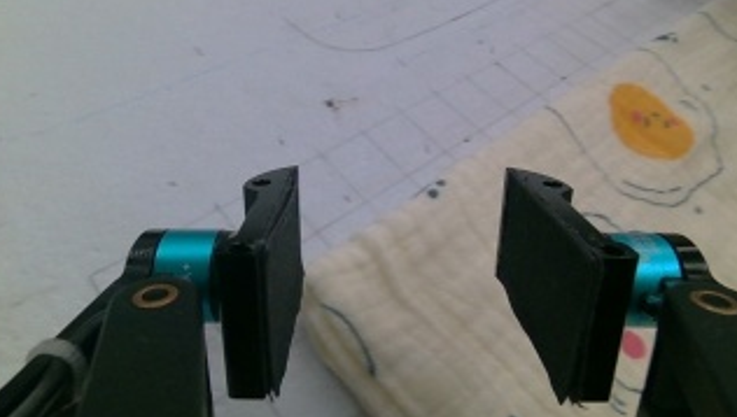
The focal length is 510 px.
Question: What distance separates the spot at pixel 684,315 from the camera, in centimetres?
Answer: 6.5 cm.

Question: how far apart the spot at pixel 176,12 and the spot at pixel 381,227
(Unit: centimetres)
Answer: 13.7 cm.

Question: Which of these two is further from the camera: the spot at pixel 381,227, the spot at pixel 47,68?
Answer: The spot at pixel 47,68.

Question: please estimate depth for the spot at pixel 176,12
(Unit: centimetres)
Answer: 20.8 cm.

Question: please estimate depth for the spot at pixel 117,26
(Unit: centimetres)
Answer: 19.6 cm.

